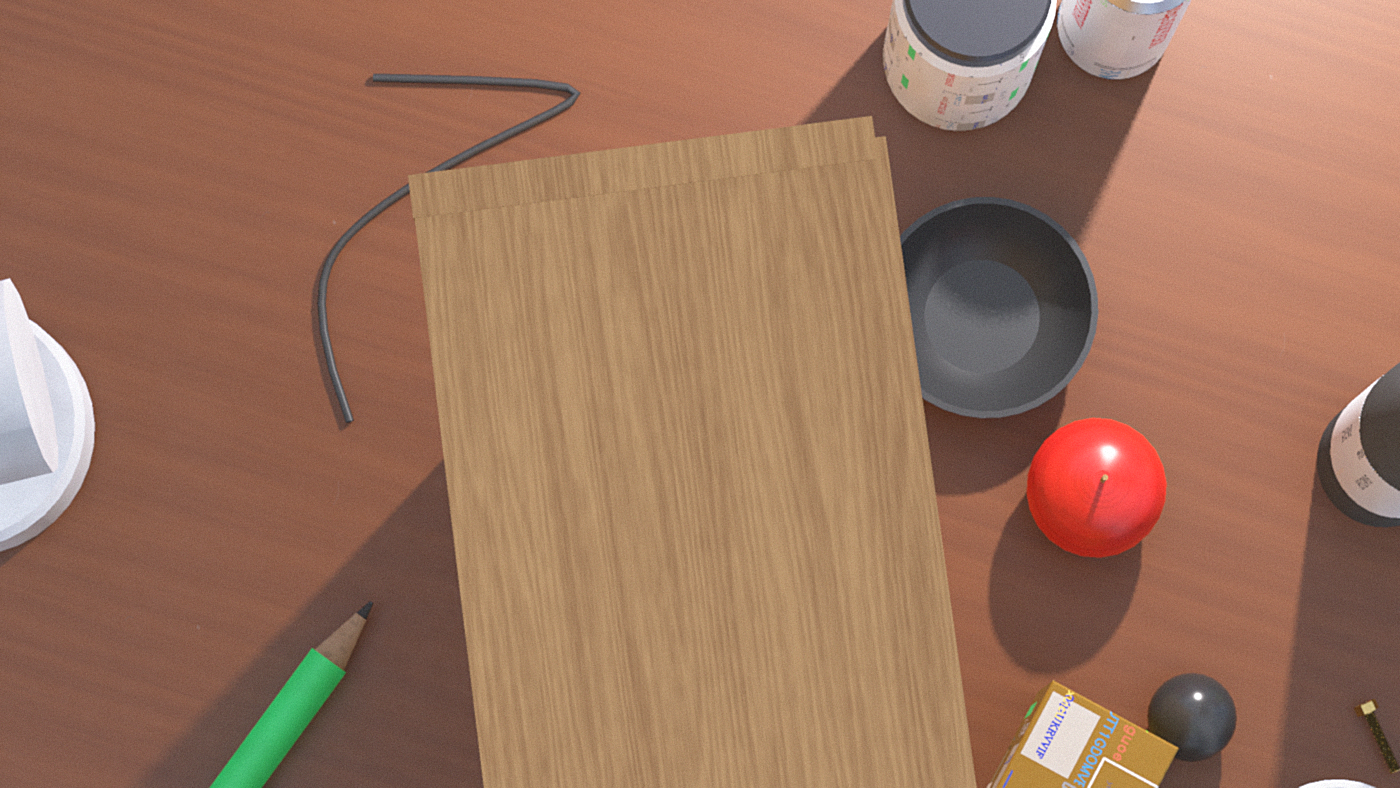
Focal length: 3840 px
How far away from the viewer does the ball at pixel column 1193, row 716 sit?
a) 2.65 metres b) 1.70 metres
=> b
How far away from the viewer does the bolt at pixel column 1377, row 732 sit?
a) 1.73 metres b) 0.80 metres c) 2.56 metres d) 1.17 metres
=> a
How far away from the viewer does the bowl at pixel column 996, row 306 sit?
a) 1.06 metres b) 1.76 metres c) 0.64 metres d) 2.92 metres
=> b
How far away from the viewer does the spot at column 1380, row 165 sit?
a) 0.82 metres b) 1.78 metres c) 1.21 metres d) 0.56 metres
=> b
How far away from the viewer does the spot at column 1084, row 290 sit?
a) 3.46 metres b) 1.24 metres c) 1.74 metres d) 2.45 metres
=> c
How far away from the viewer does the spot at column 1341, row 480 sit?
a) 1.17 metres b) 1.71 metres
=> b
what is distance of the spot at column 1079, row 425 to the camera
a) 1.72 metres b) 0.90 metres
=> a
